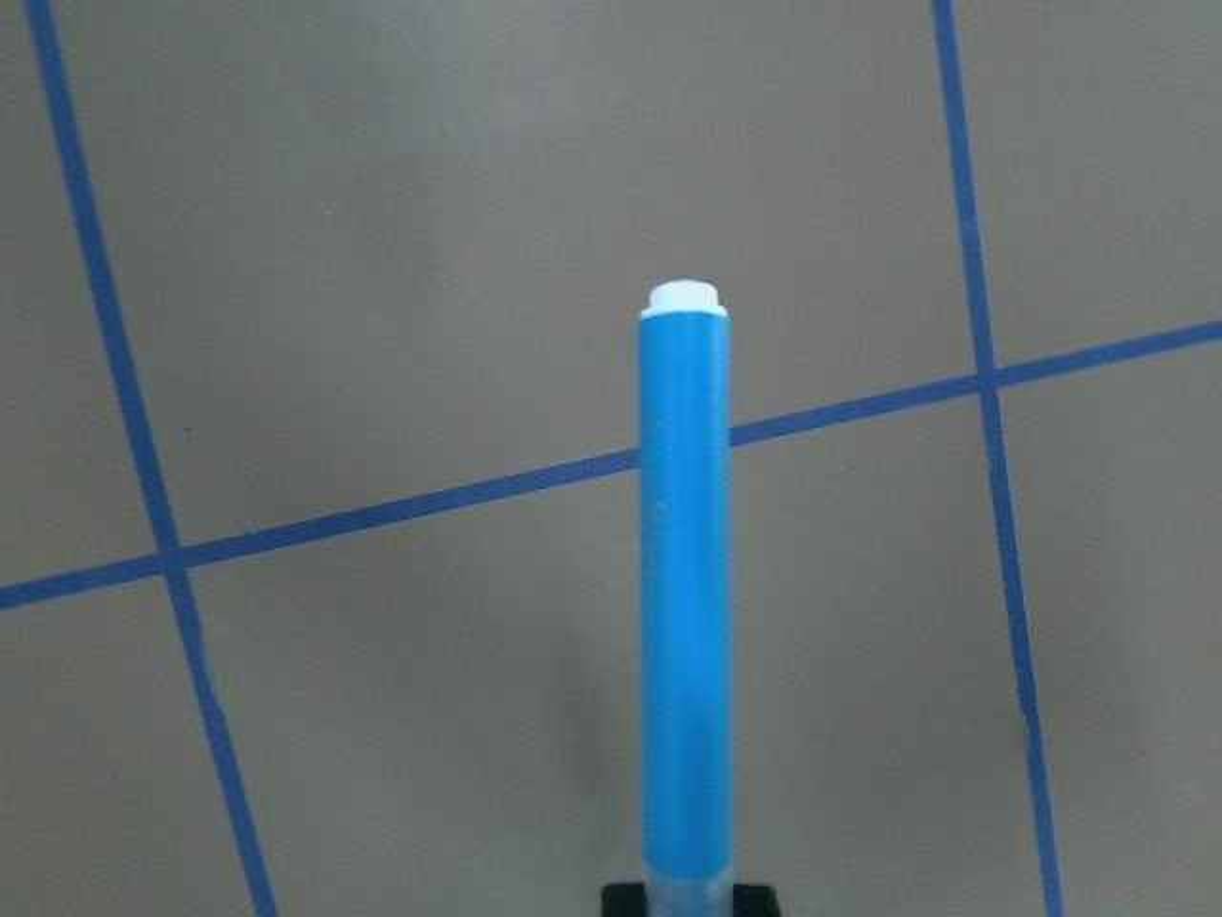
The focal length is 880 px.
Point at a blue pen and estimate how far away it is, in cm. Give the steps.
Position in the image: (684, 323)
Edge pixels: (641, 599), (727, 598)
Size in pixels = sqrt((727 - 641)^2 + (599 - 598)^2) = 86 px
Actual size ≈ 1.4 cm
Depth = focal length * actual size / size in pixels = 880 * 1.4 / 86 = 14.3 cm
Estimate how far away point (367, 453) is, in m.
0.405
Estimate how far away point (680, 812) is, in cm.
14.2
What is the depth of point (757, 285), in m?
0.421
